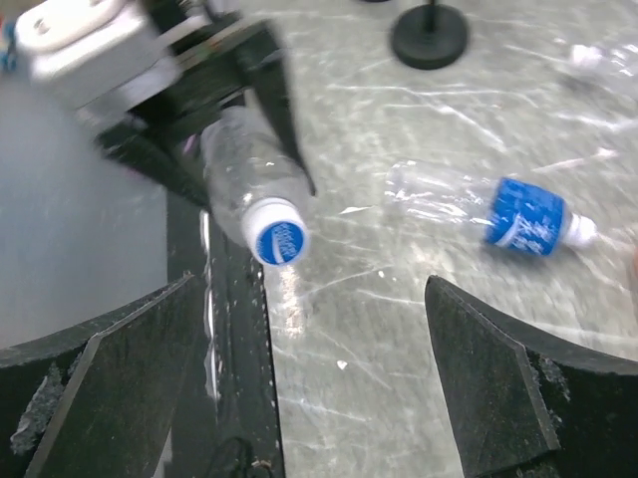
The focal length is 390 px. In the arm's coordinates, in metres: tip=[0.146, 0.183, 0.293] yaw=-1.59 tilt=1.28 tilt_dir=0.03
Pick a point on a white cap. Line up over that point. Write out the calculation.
White cap: pixel (273, 226)
Spot straight below the gripper: (368, 358)
Error right in the picture: about -0.026 m
Error up in the picture: about 0.038 m
Picture right, in the arm's axes = (cos(yaw), sin(yaw)) = (cos(-1.59), sin(-1.59)) = (-0.019, -1.000)
Picture up, in the arm's axes = (-sin(yaw), cos(yaw)) = (1.000, -0.019)
Move = error right * picture right + error up * picture up = -0.026 * (-0.019, -1.000) + 0.038 * (1.000, -0.019) = (0.038, 0.025) m
Goal = tip + move = (0.146, 0.183) + (0.038, 0.025) = (0.184, 0.208) m
Length of the move = sqrt(0.038^2 + 0.025^2) = 0.045 m
Lined up before moving (within 0.02 m)? 0.045 >= 0.02, so no
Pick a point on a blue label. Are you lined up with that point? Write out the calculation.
Blue label: pixel (528, 213)
Spot straight below the gripper: (368, 358)
Error right in the picture: about 0.165 m
Error up in the picture: about 0.129 m
Picture right, in the arm's axes = (cos(yaw), sin(yaw)) = (cos(-1.59), sin(-1.59)) = (-0.019, -1.000)
Picture up, in the arm's axes = (-sin(yaw), cos(yaw)) = (1.000, -0.019)
Move = error right * picture right + error up * picture up = 0.165 * (-0.019, -1.000) + 0.129 * (1.000, -0.019) = (0.126, -0.167) m
Goal = tip + move = (0.146, 0.183) + (0.126, -0.167) = (0.272, 0.016) m
Length of the move = sqrt(0.126^2 + (-0.167)^2) = 0.209 m
Lined up (within 0.02 m)? 0.209 >= 0.02, so no
